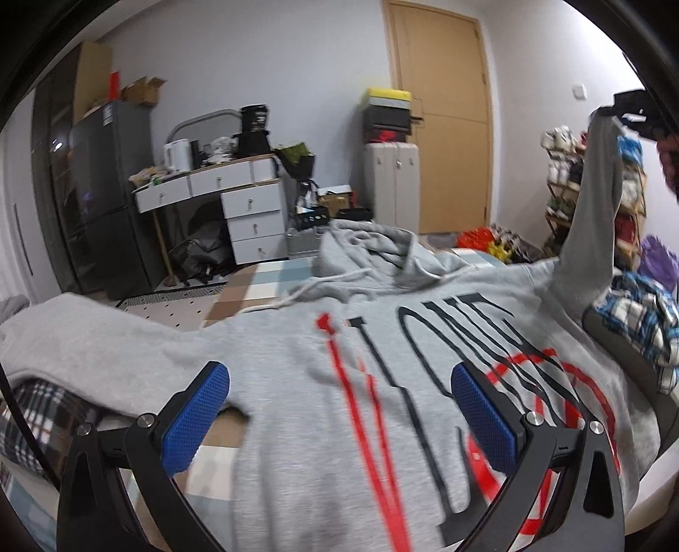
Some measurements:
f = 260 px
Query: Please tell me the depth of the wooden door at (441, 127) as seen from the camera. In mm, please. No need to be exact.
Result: From the viewpoint of this photo, the wooden door at (441, 127) is 1298 millimetres away.
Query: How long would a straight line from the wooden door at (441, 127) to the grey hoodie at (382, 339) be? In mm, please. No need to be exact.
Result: The grey hoodie at (382, 339) lies at a distance from the wooden door at (441, 127) of about 1575 millimetres.
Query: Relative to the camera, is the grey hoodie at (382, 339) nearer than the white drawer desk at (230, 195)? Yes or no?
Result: Yes
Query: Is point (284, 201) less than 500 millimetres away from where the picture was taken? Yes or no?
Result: No
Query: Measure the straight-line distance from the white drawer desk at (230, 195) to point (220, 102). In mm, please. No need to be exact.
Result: A string stretched from the white drawer desk at (230, 195) to point (220, 102) would measure 652 millimetres.
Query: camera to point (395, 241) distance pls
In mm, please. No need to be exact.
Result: Looking through the camera, point (395, 241) is about 513 millimetres away.
